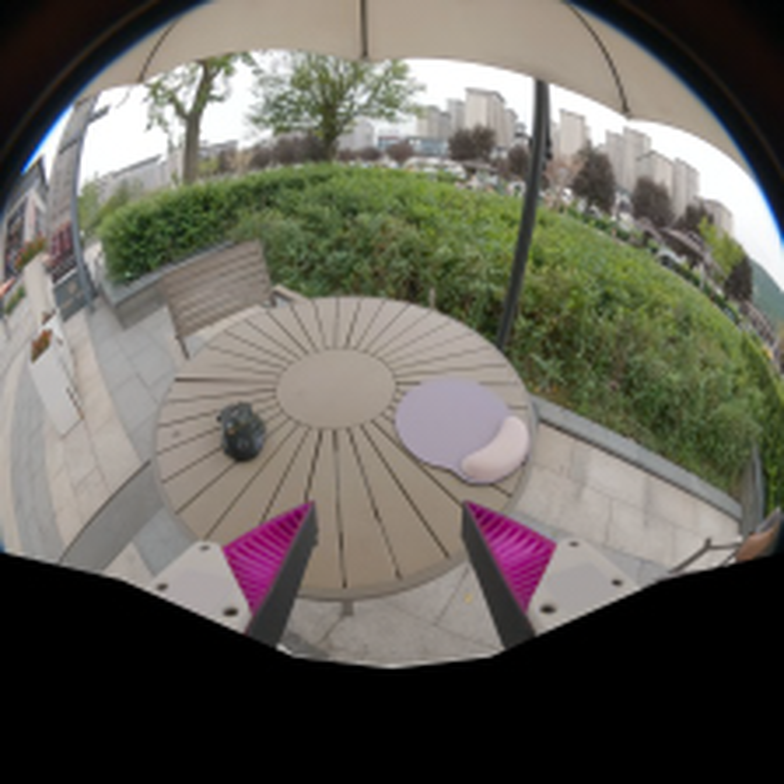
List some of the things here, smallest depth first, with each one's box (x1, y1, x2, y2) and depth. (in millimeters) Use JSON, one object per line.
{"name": "purple mouse pad", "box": [396, 378, 511, 483], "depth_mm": 560}
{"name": "wooden bench", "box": [158, 242, 298, 357], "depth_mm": 1105}

